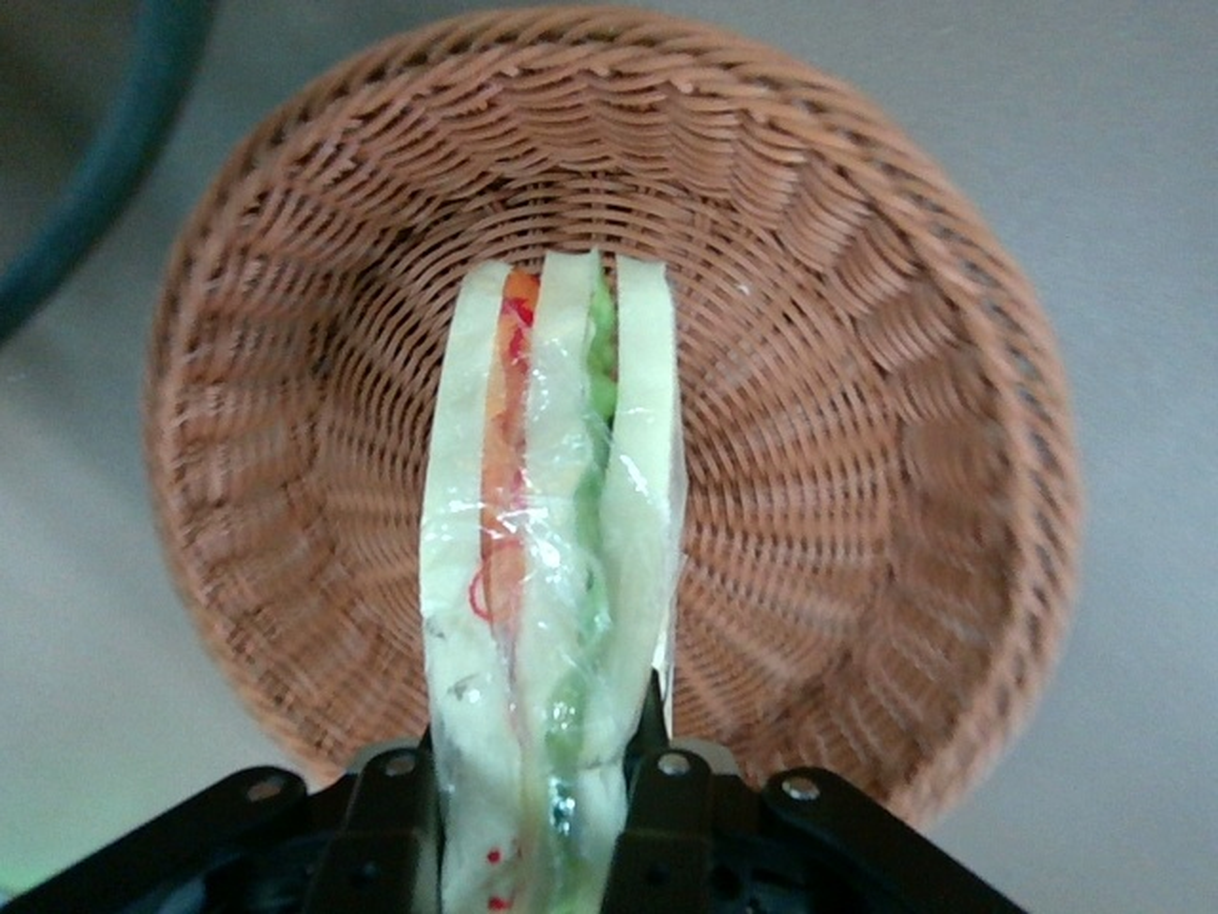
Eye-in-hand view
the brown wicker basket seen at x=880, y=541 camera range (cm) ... 25.0
